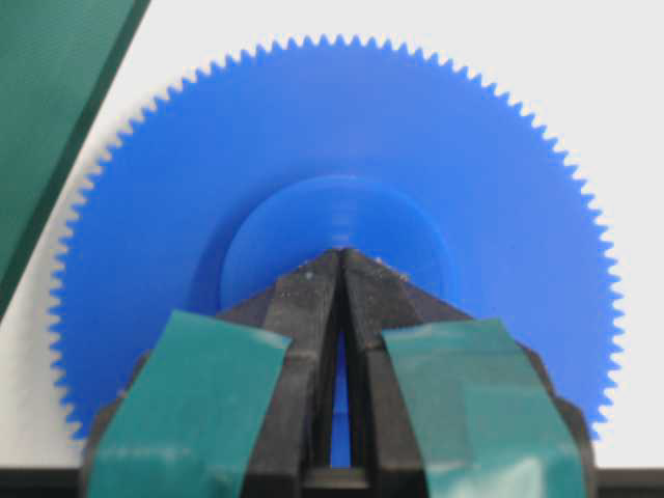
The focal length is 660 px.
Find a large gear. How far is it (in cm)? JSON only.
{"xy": [236, 181], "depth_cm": 16.2}
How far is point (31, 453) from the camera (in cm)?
15.0
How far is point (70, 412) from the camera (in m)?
0.152
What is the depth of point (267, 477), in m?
0.061
